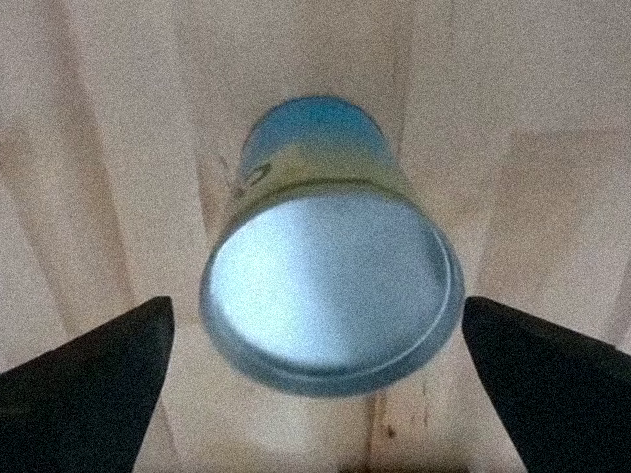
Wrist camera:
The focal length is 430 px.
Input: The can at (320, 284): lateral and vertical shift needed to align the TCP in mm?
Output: 2 millimetres left, 5 millimetres up.
